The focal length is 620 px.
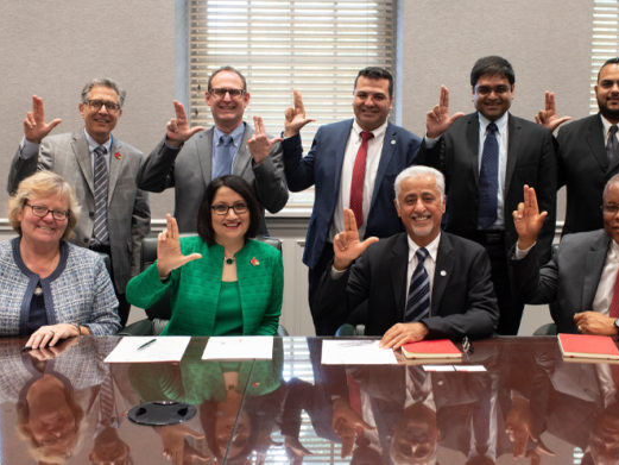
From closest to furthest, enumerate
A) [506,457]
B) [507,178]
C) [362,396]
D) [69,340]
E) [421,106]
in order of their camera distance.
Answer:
[506,457] → [362,396] → [69,340] → [507,178] → [421,106]

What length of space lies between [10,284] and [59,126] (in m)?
2.24

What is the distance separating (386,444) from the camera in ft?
4.30

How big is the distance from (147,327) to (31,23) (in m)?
2.58

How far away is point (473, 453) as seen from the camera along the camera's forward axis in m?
1.26

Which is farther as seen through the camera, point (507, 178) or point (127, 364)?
point (507, 178)

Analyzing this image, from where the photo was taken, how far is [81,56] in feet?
13.5

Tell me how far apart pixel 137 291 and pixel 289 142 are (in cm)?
102

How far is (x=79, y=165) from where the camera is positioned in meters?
3.10

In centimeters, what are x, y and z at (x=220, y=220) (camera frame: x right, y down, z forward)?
(-35, -5, 244)

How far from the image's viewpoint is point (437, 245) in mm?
2330

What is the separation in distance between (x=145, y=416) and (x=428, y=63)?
3318 mm

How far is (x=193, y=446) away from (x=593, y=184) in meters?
2.37

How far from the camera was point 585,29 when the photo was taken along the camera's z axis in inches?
163

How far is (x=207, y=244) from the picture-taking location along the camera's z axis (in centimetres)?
248

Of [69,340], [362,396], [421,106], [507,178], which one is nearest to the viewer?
[362,396]

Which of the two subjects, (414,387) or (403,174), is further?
(403,174)

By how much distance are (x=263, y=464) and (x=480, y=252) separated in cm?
136

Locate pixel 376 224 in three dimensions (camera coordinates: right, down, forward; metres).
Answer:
(0.31, -0.04, 2.84)

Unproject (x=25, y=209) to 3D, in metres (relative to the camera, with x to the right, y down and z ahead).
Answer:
(-1.03, -0.08, 2.26)

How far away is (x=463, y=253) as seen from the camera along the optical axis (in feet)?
7.54

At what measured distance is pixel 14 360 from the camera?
186 centimetres
